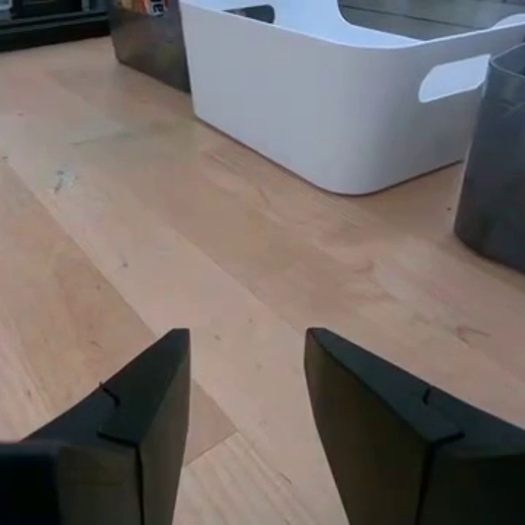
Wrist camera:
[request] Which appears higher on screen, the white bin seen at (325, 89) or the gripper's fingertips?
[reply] the white bin seen at (325, 89)
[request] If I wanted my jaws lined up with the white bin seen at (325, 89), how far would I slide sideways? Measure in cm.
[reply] right 5.4 cm
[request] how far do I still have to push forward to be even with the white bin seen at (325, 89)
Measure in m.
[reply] approx. 0.166 m
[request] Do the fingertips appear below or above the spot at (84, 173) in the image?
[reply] below
